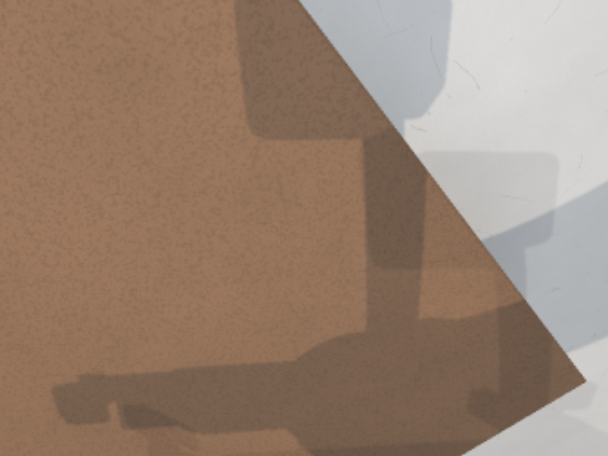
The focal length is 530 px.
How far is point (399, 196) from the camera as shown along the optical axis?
144mm

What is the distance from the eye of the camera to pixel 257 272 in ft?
0.476

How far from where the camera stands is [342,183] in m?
0.138

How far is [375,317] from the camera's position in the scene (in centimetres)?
16.3

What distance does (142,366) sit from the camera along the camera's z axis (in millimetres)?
152
